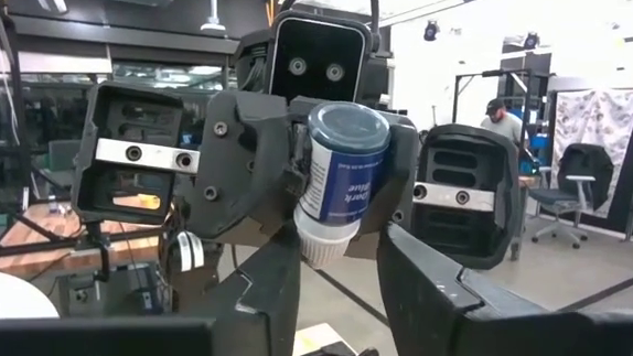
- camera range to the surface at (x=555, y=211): 3891 millimetres.
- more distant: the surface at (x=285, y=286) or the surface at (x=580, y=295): The surface at (x=580, y=295).
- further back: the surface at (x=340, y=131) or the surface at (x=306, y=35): The surface at (x=306, y=35).
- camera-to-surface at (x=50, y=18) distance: 3928 millimetres.
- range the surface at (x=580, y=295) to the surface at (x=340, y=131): 3684 millimetres.
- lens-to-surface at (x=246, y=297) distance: 63 millimetres.
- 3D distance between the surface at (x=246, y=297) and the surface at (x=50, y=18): 5187 millimetres.
